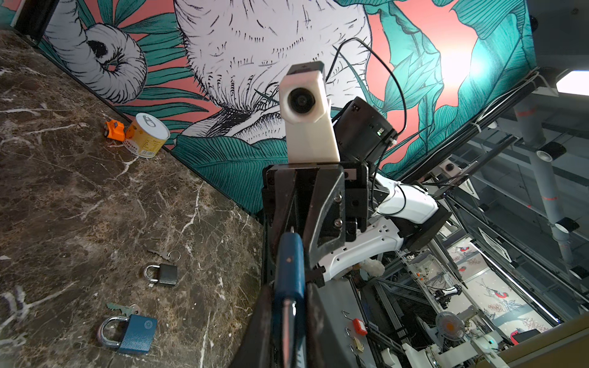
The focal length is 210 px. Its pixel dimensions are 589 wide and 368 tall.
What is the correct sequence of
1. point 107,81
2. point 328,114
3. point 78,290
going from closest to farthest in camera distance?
1. point 328,114
2. point 78,290
3. point 107,81

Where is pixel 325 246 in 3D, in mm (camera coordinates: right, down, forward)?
(28, 48, 156)

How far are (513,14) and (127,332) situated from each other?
1.050m

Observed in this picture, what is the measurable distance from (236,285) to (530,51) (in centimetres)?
102.2

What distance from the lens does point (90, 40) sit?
20.03 inches

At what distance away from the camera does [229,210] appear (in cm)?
60.7

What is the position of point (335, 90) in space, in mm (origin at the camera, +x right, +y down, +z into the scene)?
(139, -238, 604)

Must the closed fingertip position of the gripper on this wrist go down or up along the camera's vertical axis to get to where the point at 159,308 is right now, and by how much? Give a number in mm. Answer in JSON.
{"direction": "down", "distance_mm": 134}

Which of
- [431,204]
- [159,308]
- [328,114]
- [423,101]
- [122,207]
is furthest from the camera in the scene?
[423,101]

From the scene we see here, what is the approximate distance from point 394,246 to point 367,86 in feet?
1.381

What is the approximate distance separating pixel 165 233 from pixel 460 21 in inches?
34.17

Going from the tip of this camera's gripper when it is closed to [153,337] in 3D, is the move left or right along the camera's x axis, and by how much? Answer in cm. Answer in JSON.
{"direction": "left", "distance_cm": 18.5}

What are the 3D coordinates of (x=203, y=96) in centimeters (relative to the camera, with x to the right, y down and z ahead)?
(-24.0, -21.5, 58.4)

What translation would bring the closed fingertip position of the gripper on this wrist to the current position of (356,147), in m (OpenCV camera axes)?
(0.081, -0.085, 0.148)

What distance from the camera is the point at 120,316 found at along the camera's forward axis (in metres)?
0.267

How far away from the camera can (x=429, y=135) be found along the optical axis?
27.61 inches

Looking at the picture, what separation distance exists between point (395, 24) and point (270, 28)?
0.327 m

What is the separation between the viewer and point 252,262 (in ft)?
1.755

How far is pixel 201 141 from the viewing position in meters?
0.641

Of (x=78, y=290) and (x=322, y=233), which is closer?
(x=322, y=233)

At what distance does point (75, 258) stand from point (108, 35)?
514mm

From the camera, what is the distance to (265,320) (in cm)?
6.7

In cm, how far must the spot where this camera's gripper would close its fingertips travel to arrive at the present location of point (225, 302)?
37.9

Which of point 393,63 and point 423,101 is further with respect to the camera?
point 423,101

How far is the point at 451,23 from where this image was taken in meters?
0.551

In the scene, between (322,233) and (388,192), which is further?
(388,192)

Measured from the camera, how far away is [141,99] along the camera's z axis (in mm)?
575
